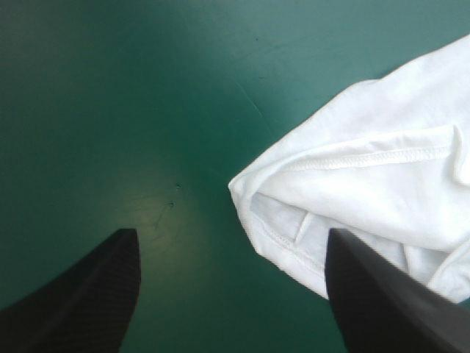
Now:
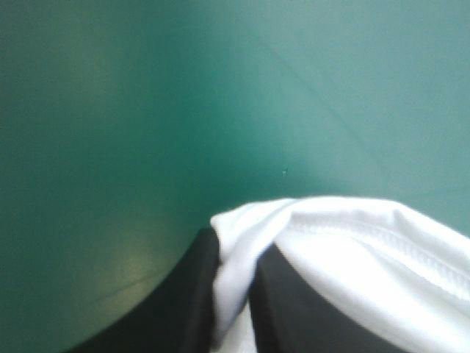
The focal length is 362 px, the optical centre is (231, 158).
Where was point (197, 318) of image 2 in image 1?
on the gripper
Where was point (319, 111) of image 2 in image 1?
out of view
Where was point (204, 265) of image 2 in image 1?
on the gripper
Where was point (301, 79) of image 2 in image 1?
out of view
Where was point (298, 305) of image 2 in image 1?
on the gripper
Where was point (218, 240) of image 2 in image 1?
moved
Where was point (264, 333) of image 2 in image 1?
on the gripper
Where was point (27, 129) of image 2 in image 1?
out of view
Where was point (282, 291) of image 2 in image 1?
on the gripper
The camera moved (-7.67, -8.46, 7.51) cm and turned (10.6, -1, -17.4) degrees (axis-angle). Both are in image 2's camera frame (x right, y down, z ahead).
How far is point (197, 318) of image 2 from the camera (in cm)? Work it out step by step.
In image 1: it moves with the camera, so can't triangulate
Depth: about 7.0 cm
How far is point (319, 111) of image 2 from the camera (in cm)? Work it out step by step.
In image 1: out of view, so can't triangulate
Depth: about 17.0 cm
